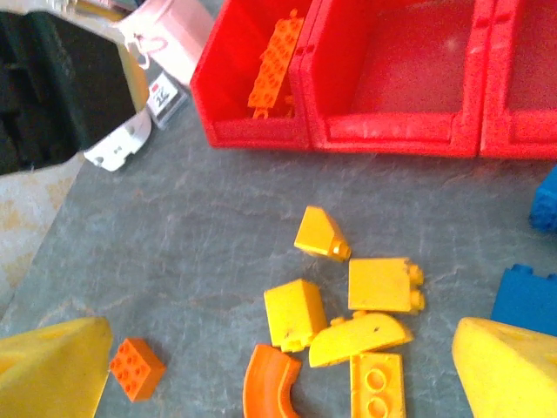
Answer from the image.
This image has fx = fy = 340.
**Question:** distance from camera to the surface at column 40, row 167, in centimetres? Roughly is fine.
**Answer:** About 15 centimeters.

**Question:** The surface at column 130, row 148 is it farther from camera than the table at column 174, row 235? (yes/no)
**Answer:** Yes.

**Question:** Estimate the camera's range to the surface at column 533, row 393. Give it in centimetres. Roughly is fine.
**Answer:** About 7 centimeters.

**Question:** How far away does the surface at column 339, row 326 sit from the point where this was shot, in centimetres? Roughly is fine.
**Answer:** About 22 centimeters.

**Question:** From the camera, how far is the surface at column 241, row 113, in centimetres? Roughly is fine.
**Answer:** About 37 centimeters.

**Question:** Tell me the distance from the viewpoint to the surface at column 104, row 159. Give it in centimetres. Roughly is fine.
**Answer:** About 43 centimeters.

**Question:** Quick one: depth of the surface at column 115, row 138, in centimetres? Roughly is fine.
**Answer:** About 42 centimeters.

